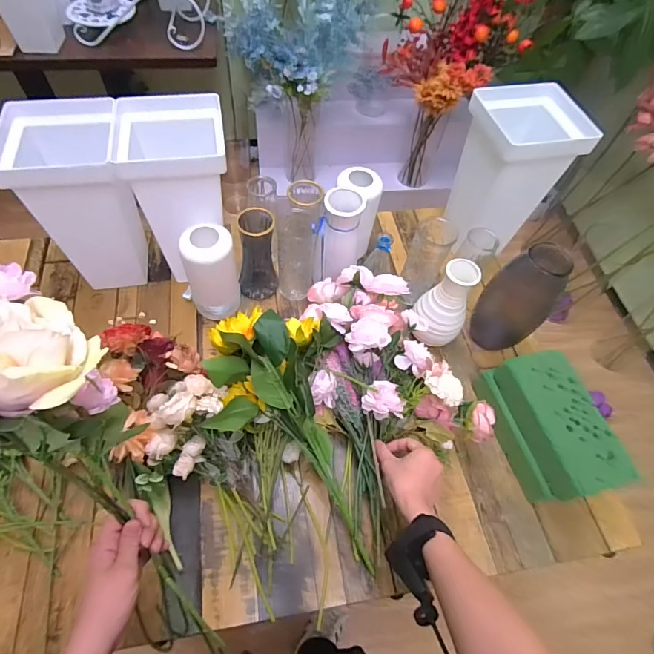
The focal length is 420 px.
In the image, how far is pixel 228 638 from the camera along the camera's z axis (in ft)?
3.585

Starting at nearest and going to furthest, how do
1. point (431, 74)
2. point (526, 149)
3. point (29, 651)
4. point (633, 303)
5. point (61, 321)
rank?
point (61, 321) < point (29, 651) < point (526, 149) < point (431, 74) < point (633, 303)

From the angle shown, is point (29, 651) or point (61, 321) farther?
point (29, 651)

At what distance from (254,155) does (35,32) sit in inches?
38.27

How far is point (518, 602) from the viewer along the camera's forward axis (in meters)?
1.360

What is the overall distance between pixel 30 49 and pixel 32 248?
0.842m

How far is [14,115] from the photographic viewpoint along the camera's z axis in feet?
2.126

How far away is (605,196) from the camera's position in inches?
67.31

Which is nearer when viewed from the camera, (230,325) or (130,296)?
(230,325)

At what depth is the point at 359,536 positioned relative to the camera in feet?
2.227

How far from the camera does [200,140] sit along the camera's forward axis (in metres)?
0.741

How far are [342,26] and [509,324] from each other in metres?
1.228

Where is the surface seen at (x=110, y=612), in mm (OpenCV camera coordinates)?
(-196, 258, 375)

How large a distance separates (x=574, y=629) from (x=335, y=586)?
3.672 ft

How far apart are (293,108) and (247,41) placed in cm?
29.5

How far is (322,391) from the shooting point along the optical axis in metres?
0.687

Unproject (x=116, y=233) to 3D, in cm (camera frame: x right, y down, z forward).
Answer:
(-40.7, -18.0, 78.2)

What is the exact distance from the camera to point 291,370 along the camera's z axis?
62.4 centimetres

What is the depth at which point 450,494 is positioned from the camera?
2.412 ft

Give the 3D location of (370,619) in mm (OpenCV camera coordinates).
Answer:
(119, 822, 1206)

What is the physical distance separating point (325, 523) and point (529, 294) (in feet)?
1.707

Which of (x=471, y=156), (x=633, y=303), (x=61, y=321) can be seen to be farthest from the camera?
(x=633, y=303)

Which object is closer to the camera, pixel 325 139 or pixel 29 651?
pixel 29 651
